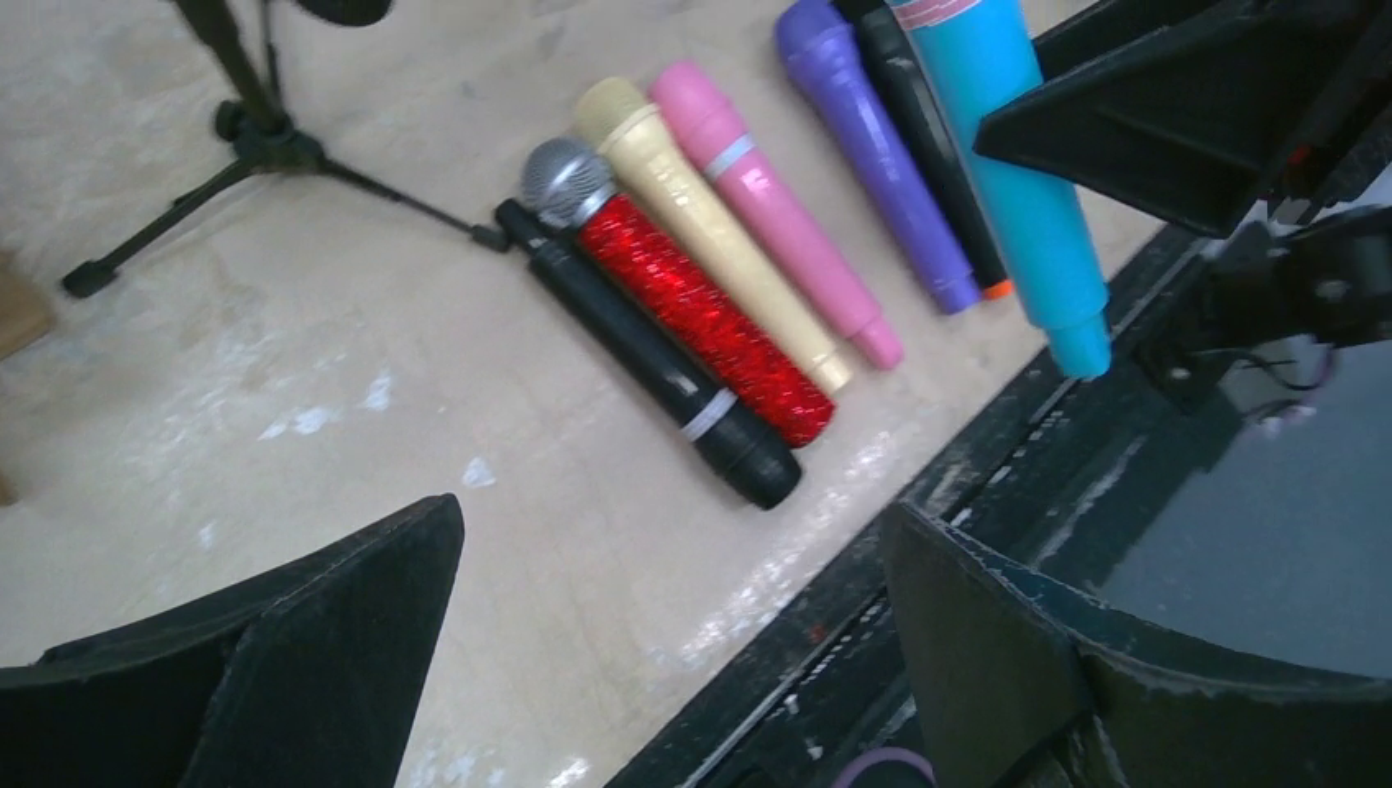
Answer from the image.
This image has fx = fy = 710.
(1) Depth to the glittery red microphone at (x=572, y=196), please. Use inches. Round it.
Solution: Estimated at 15 inches.
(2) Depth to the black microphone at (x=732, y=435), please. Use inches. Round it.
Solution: Estimated at 16 inches.
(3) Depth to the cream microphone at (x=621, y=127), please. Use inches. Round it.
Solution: Estimated at 16 inches.
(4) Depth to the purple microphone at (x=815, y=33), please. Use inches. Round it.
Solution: Estimated at 18 inches.
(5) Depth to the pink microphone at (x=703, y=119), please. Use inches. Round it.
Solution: Estimated at 17 inches.
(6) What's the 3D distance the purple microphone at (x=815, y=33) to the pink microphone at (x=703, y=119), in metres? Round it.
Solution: Around 0.10 metres, point to point.
